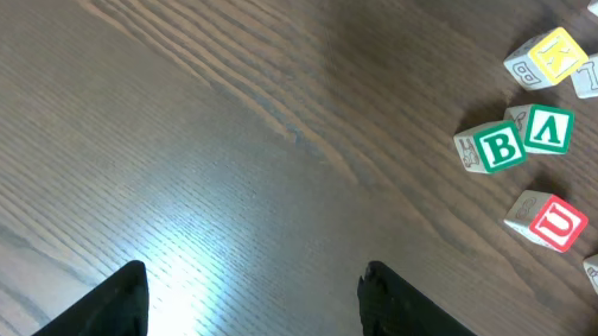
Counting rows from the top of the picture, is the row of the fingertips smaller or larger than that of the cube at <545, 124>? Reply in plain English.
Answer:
The row number is larger for the fingertips.
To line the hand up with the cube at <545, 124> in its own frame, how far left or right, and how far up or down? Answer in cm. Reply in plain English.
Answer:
In the end effector's frame, pointing the fingers straight at the cube at <545, 124> calls for a shift of 20.5cm right and 3.0cm down.
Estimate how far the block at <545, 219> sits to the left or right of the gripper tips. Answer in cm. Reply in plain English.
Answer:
The arm's lateral step to align the jaws with the block at <545, 219> is 20.5cm right.
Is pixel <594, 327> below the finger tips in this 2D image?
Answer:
Yes.
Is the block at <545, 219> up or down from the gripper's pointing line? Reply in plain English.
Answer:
In gripper coordinates, the vertical direction toward the block at <545, 219> is down.
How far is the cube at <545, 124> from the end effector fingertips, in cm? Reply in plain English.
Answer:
The cube at <545, 124> sits 27.1cm from the gripper's fingertips.
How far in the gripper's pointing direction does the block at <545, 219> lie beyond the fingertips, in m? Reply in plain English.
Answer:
The remaining forward travel before the fingers are even with the block at <545, 219> is 0.146m.
